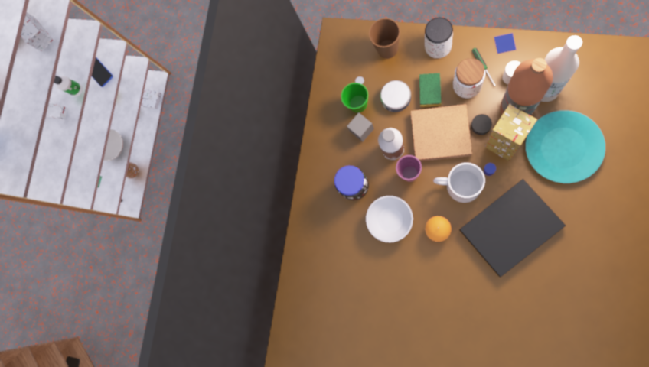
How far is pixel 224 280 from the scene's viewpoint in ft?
4.372

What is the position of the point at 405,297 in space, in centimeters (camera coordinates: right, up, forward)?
(21.6, -30.5, 142.8)

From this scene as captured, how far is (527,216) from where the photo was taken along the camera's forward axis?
1.372m

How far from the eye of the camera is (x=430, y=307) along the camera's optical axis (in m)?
1.411

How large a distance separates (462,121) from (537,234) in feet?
1.161

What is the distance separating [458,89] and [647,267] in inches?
25.61

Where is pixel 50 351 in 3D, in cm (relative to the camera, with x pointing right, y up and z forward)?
(-122.1, -74.8, 237.0)

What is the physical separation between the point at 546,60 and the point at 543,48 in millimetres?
225

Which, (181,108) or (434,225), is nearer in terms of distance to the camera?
(434,225)

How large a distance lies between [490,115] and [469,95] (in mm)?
78

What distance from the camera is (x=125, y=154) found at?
2416 millimetres

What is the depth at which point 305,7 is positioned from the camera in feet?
8.477

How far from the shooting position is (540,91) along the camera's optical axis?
1.208 meters

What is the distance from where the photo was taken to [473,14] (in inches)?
95.16

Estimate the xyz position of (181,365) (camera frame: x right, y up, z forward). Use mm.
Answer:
(-310, -394, 1150)

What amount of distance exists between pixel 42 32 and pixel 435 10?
1.635 meters

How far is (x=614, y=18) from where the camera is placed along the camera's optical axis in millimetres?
2294

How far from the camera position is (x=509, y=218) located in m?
1.380

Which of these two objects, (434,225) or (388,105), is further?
(388,105)

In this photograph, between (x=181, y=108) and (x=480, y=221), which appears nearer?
(x=480, y=221)

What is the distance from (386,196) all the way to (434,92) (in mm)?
322
